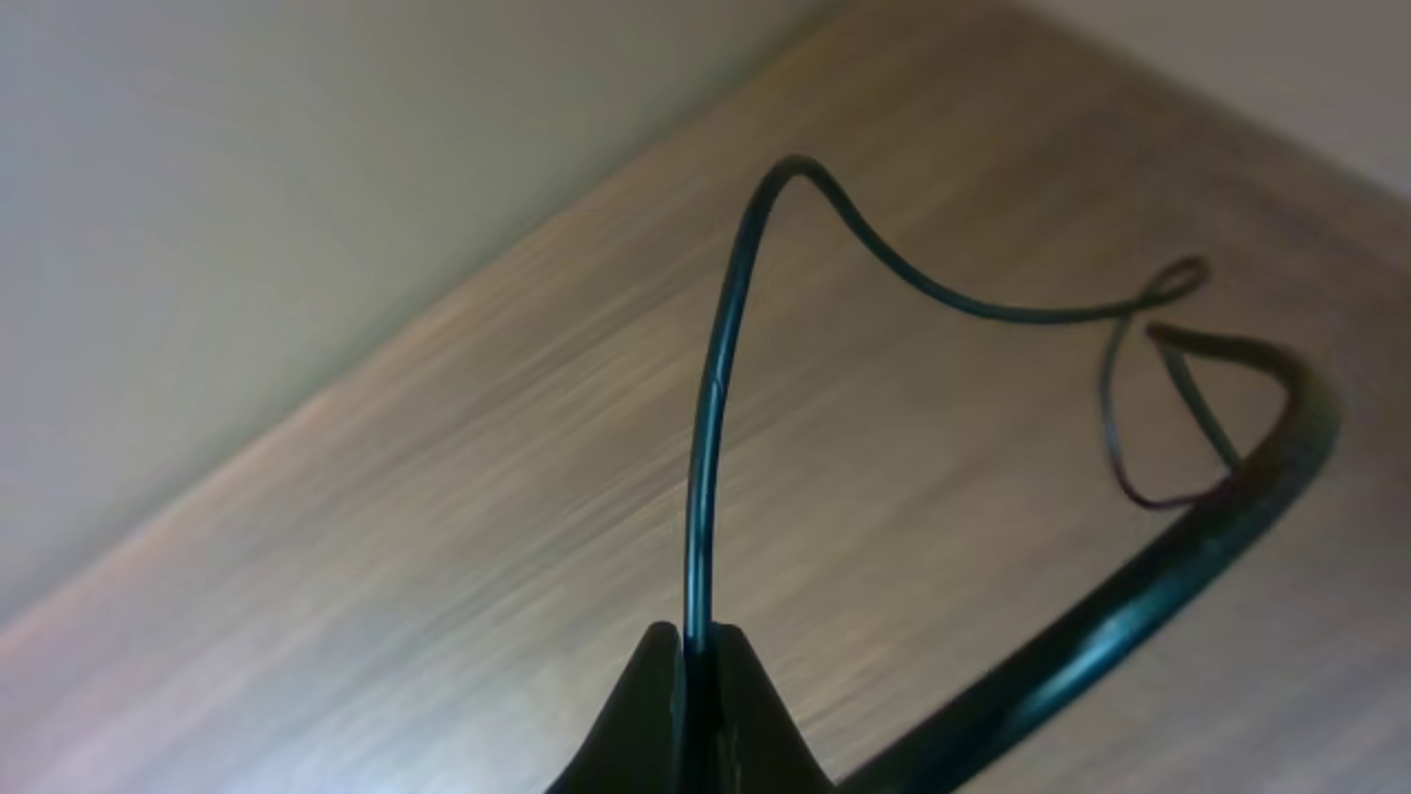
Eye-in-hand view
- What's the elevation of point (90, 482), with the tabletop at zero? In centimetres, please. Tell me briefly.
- It's 4.2 centimeters up.
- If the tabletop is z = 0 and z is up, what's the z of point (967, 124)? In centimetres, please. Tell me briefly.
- It's 0.0 centimeters up.
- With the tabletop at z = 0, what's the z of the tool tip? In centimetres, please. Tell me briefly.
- The drop is 27.0 centimeters.
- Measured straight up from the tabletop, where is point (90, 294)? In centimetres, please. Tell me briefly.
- Its height is 14.5 centimeters.
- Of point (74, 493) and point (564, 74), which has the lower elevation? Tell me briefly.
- It's point (74, 493).
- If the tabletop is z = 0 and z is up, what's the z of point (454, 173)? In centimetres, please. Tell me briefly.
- Its height is 6.4 centimeters.
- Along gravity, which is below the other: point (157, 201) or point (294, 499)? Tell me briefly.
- Point (294, 499) is lower.
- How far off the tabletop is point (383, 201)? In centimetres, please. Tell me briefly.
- It's 8.0 centimeters up.
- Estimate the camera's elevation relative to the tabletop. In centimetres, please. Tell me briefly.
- The camera is at 36.5 centimeters.
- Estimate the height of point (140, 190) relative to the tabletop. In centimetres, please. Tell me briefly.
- It's 17.4 centimeters up.
